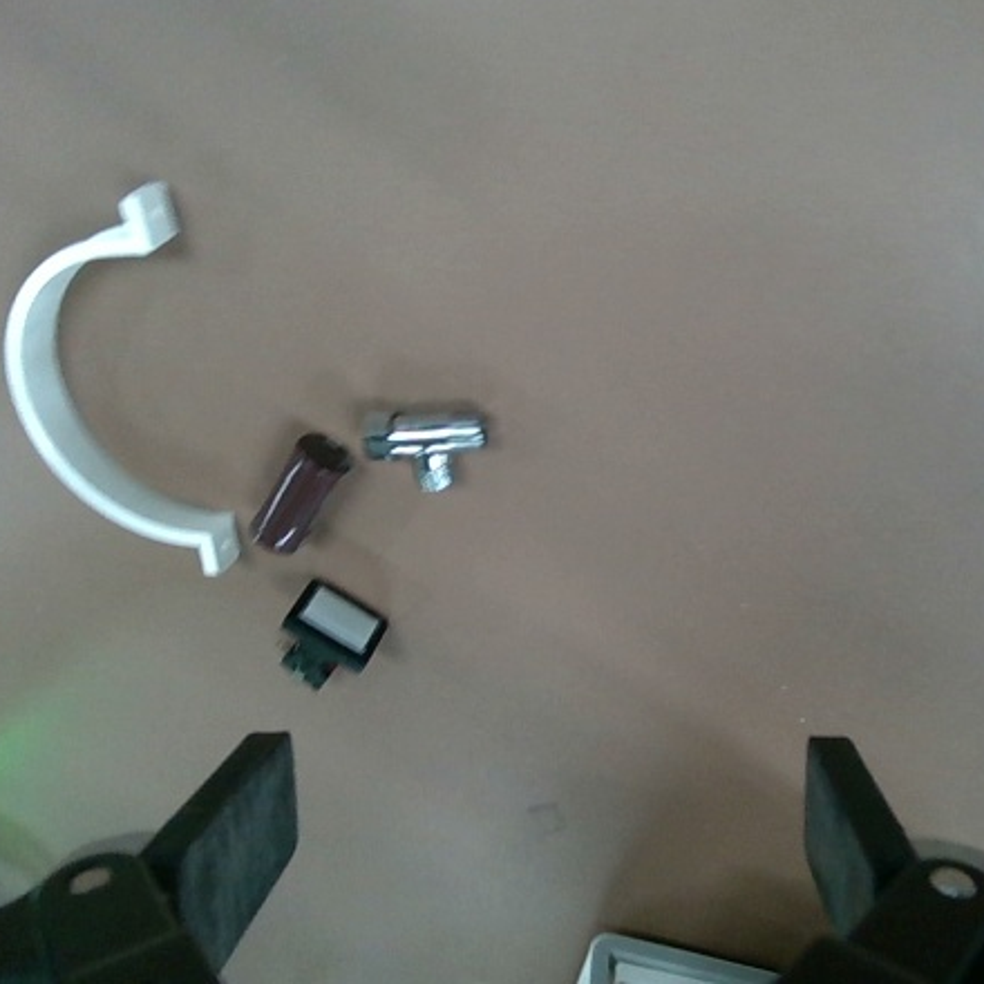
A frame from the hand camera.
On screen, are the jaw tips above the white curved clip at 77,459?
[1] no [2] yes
[1]
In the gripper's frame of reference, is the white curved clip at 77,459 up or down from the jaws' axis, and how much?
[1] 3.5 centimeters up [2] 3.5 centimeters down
[1]
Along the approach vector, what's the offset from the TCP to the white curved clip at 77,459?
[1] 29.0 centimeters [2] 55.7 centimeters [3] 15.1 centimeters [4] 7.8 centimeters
[1]
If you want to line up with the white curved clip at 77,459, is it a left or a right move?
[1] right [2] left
[2]
